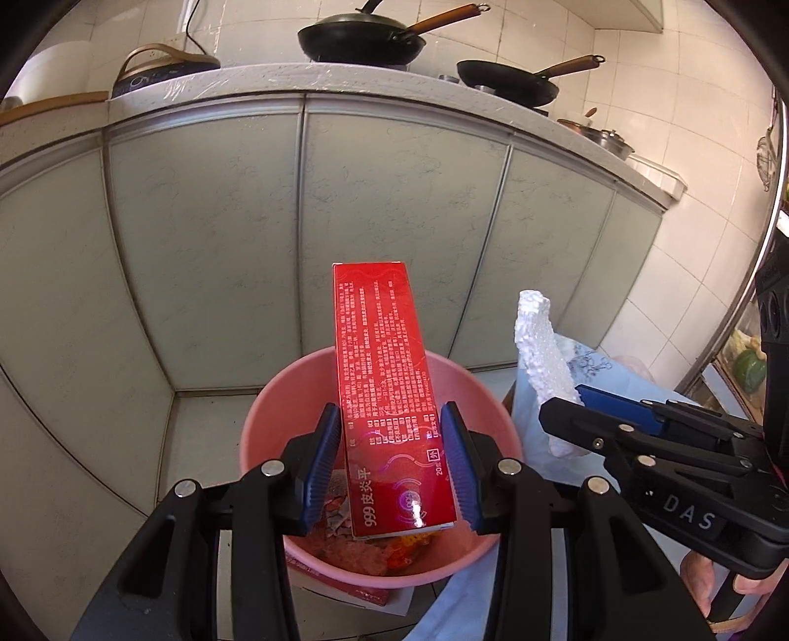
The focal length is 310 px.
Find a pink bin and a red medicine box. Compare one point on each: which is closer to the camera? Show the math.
Pink bin: at (286, 410), depth: about 25.9 cm
Red medicine box: at (398, 475), depth: about 11.1 cm
Compare the depths: 11.1 < 25.9
Answer: red medicine box
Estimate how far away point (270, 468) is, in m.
0.08
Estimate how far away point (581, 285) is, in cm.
81.9
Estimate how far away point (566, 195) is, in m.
0.59
